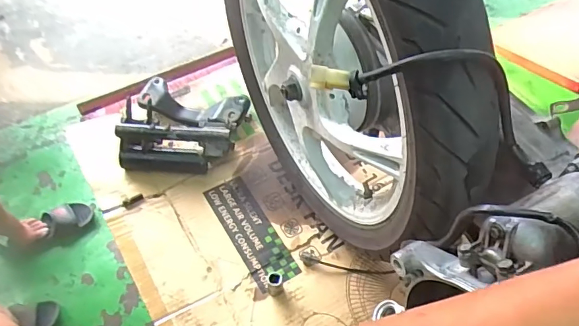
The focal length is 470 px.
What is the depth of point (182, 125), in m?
0.753
